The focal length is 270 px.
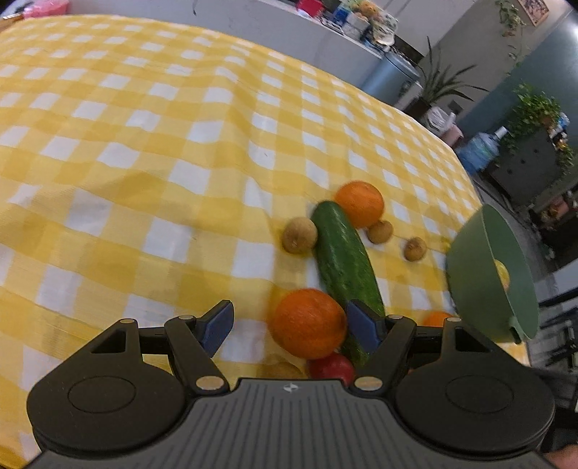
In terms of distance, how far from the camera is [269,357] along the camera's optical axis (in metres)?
0.16

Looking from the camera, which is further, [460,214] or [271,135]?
[460,214]

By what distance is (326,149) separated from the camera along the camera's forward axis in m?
0.29

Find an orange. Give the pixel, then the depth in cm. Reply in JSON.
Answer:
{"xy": [307, 323], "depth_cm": 14.5}

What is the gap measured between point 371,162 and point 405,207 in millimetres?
73

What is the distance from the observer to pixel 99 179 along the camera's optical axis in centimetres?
15.2

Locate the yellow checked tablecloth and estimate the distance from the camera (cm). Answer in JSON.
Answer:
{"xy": [144, 144], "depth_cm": 18.6}

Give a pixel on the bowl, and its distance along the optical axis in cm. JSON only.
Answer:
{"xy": [480, 267], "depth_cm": 22.9}

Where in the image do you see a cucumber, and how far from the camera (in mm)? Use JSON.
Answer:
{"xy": [343, 263], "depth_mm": 185}

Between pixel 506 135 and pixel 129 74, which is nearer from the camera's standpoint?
pixel 129 74

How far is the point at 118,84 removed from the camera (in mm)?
204

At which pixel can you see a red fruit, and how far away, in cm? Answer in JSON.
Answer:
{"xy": [331, 364], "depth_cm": 15.5}

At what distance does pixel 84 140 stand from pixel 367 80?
1607mm

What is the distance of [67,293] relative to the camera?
116 millimetres

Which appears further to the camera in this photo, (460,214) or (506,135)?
(506,135)

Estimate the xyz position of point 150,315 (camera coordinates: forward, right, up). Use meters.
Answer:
(0.138, -0.082, -0.044)

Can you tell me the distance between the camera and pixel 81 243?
133 millimetres

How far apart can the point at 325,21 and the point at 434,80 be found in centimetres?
91.1

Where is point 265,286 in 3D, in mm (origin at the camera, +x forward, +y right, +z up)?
(176, -16, -31)

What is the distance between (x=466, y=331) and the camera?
7.7cm

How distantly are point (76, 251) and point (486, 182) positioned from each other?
3091 mm

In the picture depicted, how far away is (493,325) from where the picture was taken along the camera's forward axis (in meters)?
0.22
